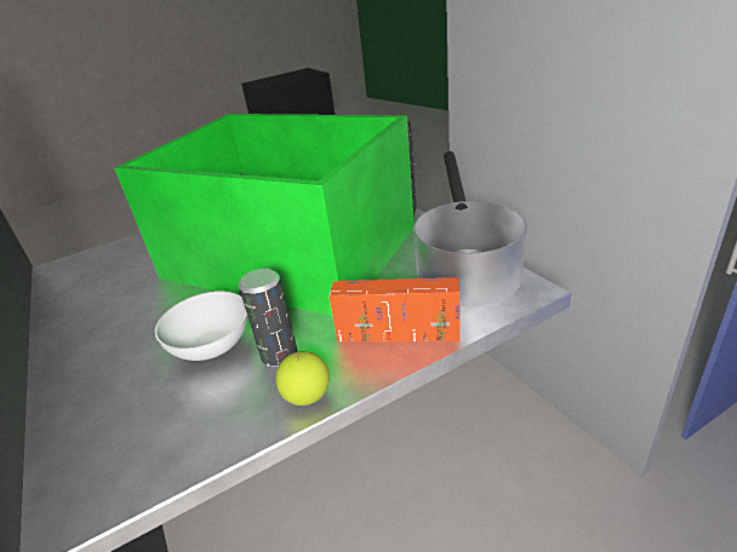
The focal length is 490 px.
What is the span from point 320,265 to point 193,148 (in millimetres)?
411

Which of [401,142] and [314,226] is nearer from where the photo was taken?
[314,226]

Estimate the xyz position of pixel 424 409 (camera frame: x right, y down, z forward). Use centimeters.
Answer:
(17.3, 41.3, 152.7)

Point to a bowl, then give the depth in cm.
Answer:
(203, 326), 76.1 cm

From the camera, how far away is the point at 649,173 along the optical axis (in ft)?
3.157

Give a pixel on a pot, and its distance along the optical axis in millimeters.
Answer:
(470,235), 860 millimeters

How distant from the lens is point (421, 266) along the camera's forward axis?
76.6cm

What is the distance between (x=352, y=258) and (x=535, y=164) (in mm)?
670

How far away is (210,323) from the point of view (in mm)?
764

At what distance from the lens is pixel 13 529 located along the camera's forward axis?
1.623 ft

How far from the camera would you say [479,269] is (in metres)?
0.706

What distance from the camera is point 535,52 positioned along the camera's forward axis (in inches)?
42.61

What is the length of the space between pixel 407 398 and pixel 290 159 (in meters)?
0.899

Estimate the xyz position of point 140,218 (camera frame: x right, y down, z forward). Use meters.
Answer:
(-0.398, -0.100, 0.841)

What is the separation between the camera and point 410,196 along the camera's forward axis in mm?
927

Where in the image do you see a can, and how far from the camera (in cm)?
(268, 315), 62.6 cm

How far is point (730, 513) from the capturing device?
1183 millimetres

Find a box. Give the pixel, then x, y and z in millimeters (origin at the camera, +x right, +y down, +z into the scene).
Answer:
(396,310), at (38, 46, 665)

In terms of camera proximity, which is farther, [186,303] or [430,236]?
[430,236]

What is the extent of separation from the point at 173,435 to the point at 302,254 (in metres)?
0.294

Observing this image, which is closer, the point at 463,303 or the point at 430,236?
the point at 463,303
